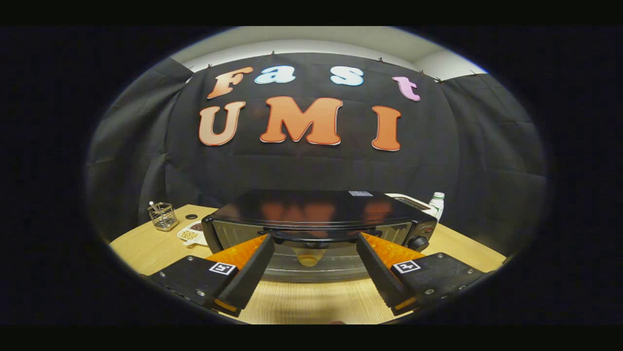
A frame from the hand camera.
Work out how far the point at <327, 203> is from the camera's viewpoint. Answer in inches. 10.9 inches
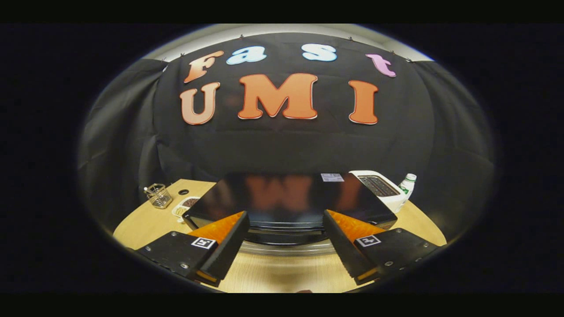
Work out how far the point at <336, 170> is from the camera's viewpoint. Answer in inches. 25.6 inches
